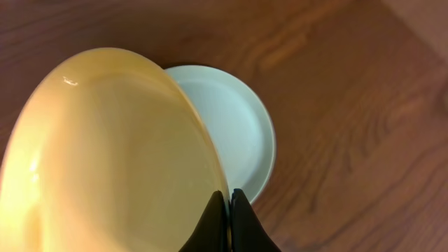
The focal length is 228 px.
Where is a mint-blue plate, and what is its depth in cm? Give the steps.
Position in the image: (238, 126)
Endpoints: (203, 66), (265, 183)
Apparent span = √((265 - 203)² + (183 - 66)²) = 132 px
True span ≈ 16.0 cm
Depth = focal length · true span / apparent span = 228 · 16.0 / 132 = 27.6 cm
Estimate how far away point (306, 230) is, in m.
0.27
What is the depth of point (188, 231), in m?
0.11
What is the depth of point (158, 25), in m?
0.33
